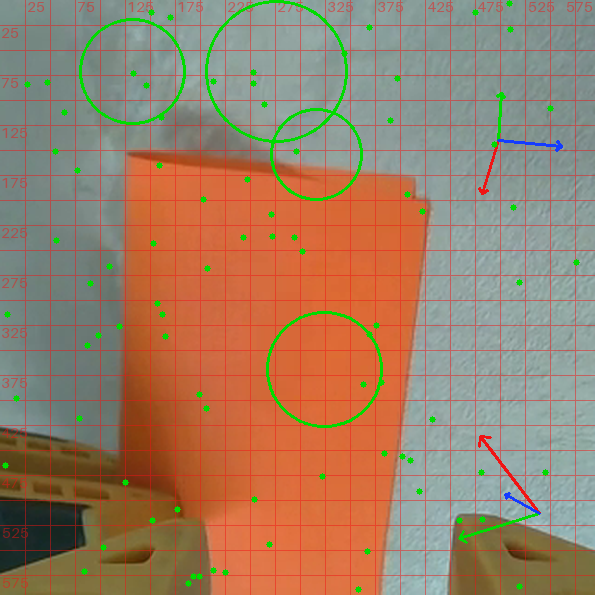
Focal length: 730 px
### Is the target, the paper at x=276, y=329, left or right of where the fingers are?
left

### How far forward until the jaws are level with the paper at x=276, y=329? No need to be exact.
~4 inches

